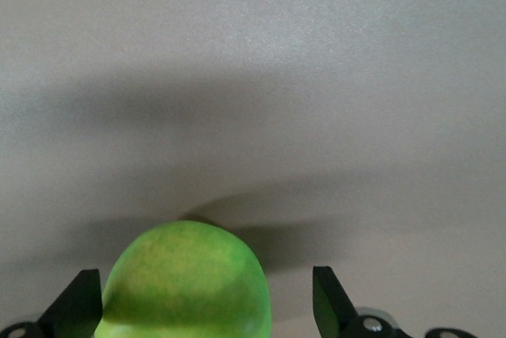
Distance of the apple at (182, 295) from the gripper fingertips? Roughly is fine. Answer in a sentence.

The gap from the gripper tips to the apple at (182, 295) is around 22 mm.

